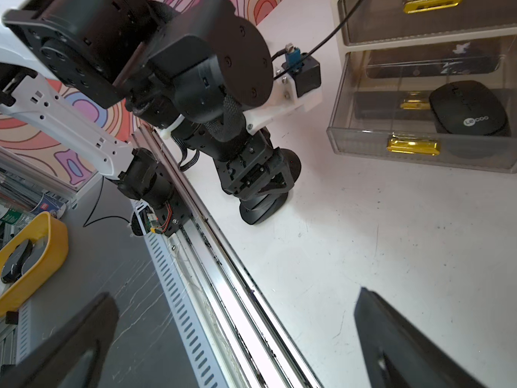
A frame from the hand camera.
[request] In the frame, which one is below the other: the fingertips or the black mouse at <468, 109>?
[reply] the fingertips
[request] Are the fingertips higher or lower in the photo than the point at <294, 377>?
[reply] higher
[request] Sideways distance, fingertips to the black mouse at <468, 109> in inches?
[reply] right 10.5
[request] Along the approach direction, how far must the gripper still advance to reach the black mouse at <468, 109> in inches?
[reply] 9.1
